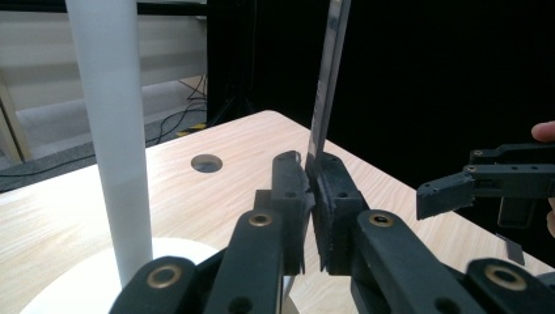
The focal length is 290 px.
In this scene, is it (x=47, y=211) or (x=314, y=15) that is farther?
(x=314, y=15)

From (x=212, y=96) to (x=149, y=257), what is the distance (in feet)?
4.41

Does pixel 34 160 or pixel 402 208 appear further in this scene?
pixel 34 160

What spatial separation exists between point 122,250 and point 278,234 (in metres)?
0.12

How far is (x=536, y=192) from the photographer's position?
18.0 cm

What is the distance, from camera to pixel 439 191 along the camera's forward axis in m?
0.18

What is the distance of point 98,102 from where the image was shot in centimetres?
9.9

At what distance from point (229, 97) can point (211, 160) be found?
3.565ft

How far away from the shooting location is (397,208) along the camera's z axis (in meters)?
0.46

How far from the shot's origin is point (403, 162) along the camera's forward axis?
1.03 metres

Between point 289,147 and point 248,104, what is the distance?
0.99m

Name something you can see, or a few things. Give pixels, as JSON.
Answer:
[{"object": "thin handle", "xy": [327, 79]}]

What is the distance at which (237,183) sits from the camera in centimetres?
42.6

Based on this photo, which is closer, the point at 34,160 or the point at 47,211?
the point at 47,211

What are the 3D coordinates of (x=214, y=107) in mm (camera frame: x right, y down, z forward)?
(-331, -257, 1478)

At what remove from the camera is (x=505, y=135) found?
2.646 feet

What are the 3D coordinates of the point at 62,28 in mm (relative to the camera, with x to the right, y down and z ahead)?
(-828, -497, 1082)

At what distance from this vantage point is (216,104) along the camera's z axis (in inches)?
57.96
